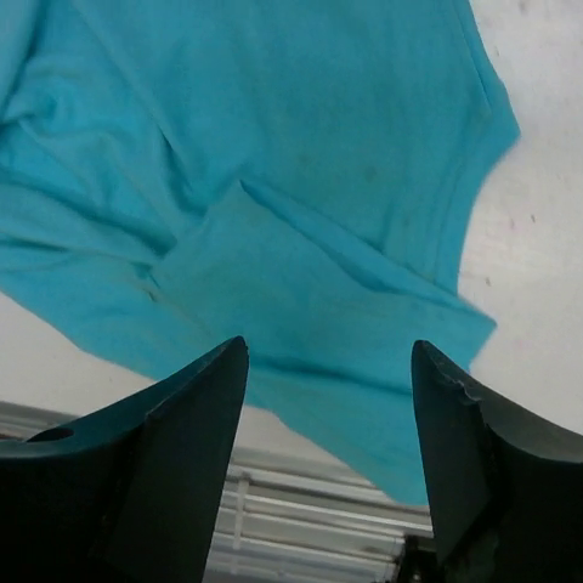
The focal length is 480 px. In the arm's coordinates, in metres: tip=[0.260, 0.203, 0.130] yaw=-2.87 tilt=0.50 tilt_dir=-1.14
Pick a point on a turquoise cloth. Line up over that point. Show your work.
Turquoise cloth: pixel (197, 173)
Where the gripper would land: (354, 246)
Error right in the image: about -0.080 m
Error up in the image: about 0.038 m
Image right, in the arm's axes = (cos(yaw), sin(yaw)) = (cos(-2.87), sin(-2.87)) = (-0.963, -0.268)
Image up, in the arm's axes = (-sin(yaw), cos(yaw)) = (0.268, -0.963)
Move = error right * image right + error up * image up = -0.080 * (-0.963, -0.268) + 0.038 * (0.268, -0.963) = (0.087, -0.015) m
New position = tip + move = (0.260, 0.203) + (0.087, -0.015) = (0.347, 0.188) m
Length of the move = sqrt(0.087^2 + (-0.015)^2) = 0.088 m
Lined up before the move (within 0.02 m)? 0.088 >= 0.02, so no
